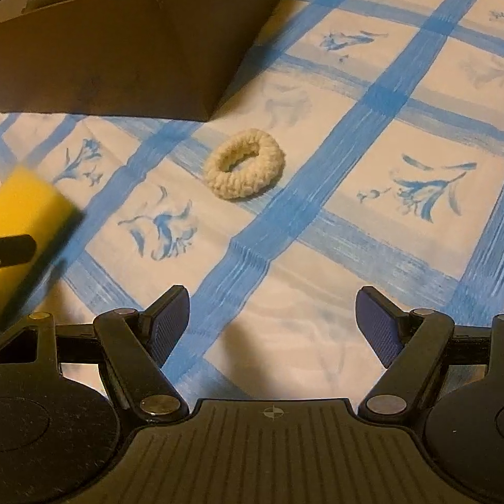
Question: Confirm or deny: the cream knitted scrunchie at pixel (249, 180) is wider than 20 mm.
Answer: yes

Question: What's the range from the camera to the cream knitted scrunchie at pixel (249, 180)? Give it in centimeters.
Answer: approximately 22.7 cm

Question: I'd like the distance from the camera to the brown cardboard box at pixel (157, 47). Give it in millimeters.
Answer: approximately 226 mm

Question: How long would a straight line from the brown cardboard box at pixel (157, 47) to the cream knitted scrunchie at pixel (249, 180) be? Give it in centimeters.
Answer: approximately 10.5 cm

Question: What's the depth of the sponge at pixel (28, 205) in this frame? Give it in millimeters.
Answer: approximately 228 mm

